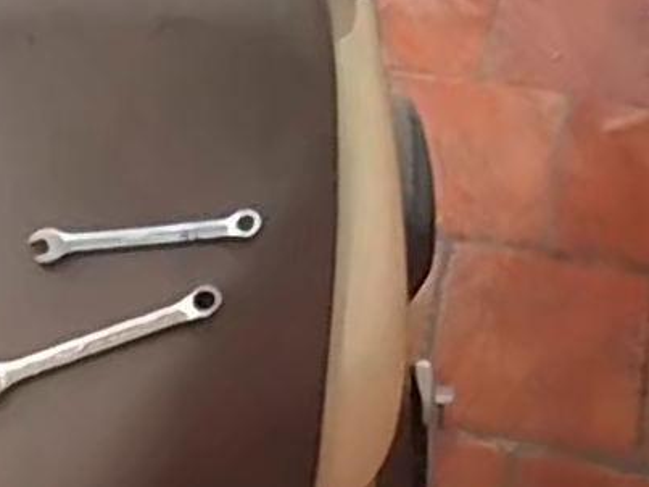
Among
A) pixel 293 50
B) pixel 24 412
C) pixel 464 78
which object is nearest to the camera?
pixel 24 412

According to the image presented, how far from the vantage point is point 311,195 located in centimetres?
83.6

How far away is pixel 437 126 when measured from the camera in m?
1.80

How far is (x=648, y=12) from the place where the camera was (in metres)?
1.88

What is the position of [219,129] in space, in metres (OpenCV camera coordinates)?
(-0.073, -0.080, 0.820)

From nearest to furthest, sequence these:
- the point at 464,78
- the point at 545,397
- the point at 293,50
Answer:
the point at 293,50 < the point at 545,397 < the point at 464,78

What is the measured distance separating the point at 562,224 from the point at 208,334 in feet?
3.41

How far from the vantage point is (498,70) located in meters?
1.84

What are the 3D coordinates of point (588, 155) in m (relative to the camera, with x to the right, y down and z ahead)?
(0.403, -0.134, 1.764)

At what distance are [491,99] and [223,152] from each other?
106.4 centimetres

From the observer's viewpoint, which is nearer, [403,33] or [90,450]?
[90,450]

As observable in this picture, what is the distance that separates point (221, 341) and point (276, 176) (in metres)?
0.12

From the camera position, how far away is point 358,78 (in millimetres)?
930

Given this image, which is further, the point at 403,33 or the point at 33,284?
the point at 403,33

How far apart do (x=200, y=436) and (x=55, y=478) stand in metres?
0.10

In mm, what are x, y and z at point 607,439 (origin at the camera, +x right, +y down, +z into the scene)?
(386, 267, 1575)

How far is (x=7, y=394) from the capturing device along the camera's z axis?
0.76 m

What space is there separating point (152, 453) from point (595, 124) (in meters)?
1.17

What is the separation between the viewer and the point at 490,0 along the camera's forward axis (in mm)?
1907

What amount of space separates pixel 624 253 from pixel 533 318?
221mm

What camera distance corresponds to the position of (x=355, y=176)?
2.913 ft

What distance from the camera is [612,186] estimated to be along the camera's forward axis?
5.699ft
